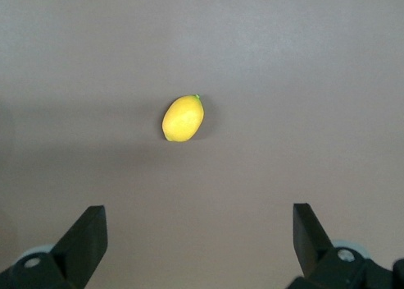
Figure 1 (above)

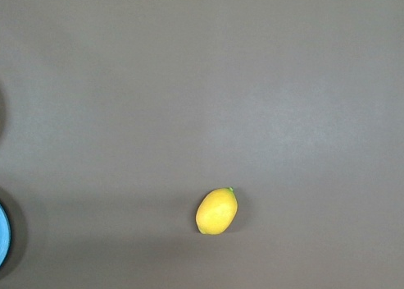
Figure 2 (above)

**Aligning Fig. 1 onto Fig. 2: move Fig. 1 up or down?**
Down.

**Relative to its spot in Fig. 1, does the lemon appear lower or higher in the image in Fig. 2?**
Lower.

